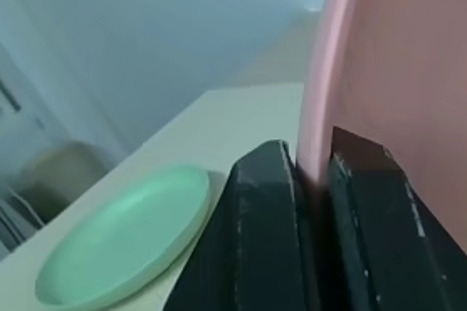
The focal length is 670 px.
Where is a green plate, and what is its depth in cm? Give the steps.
Pixel: (140, 232)
Opposite edges: (47, 305), (208, 179)
Apparent span = √((208 − 47)² + (305 − 179)²) = 204 px
Physical span ≈ 19.2 cm
Distance from the camera = focal length × physical span / apparent span = 670 × 19.2 / 204 = 63.1 cm
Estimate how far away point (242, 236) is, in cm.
7.0
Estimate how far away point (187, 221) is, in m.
0.62
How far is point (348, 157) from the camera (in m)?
0.08
